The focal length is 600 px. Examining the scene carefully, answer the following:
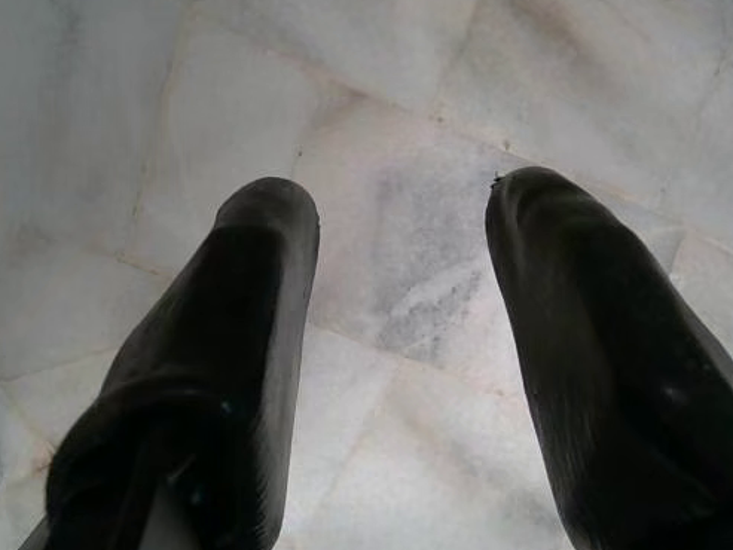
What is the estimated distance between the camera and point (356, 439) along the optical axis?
666mm

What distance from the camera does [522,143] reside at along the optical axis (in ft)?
2.146

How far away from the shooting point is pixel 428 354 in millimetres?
664

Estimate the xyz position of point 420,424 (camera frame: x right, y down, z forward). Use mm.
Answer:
(60, 165, 668)

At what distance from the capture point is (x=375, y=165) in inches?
25.44

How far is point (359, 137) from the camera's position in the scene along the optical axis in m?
0.643

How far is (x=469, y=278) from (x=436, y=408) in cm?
14.9

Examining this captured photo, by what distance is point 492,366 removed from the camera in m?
0.668

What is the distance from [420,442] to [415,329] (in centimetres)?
12.7

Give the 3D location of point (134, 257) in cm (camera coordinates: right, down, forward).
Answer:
(-24.4, -1.9, 63.9)

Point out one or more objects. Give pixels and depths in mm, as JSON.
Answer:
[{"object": "pale tiled floor", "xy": [580, 40], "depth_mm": 654}]

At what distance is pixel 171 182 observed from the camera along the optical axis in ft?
2.084

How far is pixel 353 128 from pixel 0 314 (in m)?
0.417

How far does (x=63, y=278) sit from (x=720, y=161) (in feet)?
2.437

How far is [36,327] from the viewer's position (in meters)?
0.637
